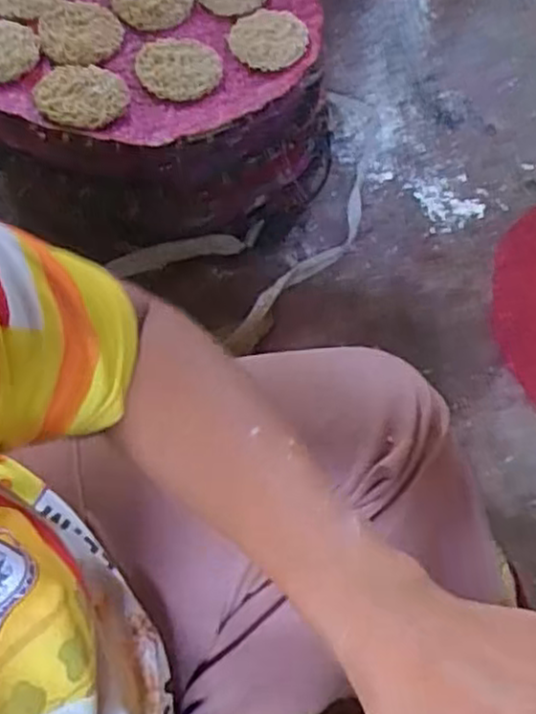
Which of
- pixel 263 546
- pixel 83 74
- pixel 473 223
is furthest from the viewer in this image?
pixel 473 223

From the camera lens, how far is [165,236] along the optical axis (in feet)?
2.426

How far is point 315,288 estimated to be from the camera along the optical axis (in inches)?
30.26

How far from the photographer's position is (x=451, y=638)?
27.7cm

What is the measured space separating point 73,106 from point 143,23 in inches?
5.14

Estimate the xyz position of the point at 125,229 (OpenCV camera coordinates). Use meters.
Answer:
(-0.139, -0.125, 0.725)

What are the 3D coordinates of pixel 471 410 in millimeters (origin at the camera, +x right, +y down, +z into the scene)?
(194, 50, 722)

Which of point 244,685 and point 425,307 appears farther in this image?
point 425,307

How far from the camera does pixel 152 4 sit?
682 mm

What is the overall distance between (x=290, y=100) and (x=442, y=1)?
1.456ft

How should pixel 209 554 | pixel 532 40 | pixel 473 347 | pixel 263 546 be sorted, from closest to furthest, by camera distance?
1. pixel 263 546
2. pixel 209 554
3. pixel 473 347
4. pixel 532 40

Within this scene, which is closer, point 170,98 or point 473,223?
point 170,98

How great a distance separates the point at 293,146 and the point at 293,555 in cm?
52.1

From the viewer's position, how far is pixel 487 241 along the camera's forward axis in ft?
2.667

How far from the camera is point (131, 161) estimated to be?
64.1cm

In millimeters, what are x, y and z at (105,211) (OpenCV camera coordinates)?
(-155, -138, 705)

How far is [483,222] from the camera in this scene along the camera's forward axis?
32.56 inches

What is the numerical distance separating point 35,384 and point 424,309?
532 millimetres

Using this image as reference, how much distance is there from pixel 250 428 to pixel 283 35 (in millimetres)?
455

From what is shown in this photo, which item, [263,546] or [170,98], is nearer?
[263,546]

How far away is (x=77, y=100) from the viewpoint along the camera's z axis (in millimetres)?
622

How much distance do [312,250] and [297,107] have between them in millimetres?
155

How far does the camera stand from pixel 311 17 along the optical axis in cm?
70.0
